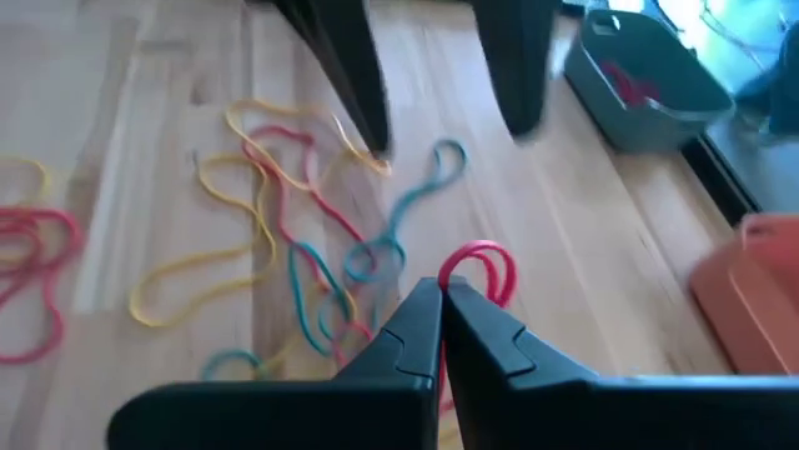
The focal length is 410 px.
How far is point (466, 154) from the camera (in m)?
0.333
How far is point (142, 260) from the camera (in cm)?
22.6
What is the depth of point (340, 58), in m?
0.095
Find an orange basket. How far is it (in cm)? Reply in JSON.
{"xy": [762, 305], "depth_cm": 31.6}
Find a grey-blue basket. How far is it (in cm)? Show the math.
Position in the image: (622, 38)
Opposite edges: (582, 23), (689, 139)
Size in the image = √((689 − 582)² + (139 − 23)²) = 158 px
Physical size ≈ 15.9 cm
Depth = focal length × physical size ÷ size in the image = 410 × 15.9 ÷ 158 = 41.3 cm
